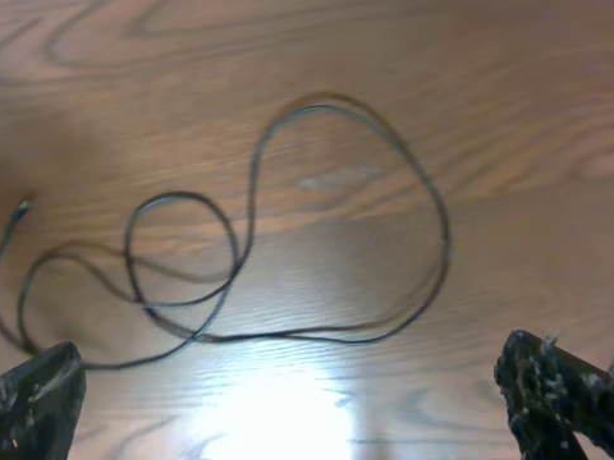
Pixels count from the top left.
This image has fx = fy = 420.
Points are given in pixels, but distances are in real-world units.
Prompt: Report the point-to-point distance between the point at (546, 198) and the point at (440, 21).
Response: ~0.203 meters

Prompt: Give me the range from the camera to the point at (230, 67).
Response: Estimated at 0.433 meters.

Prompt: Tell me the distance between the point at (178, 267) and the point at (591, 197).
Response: That's roughly 0.418 meters.

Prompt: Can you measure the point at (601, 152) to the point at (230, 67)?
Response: It comes to 0.374 meters.

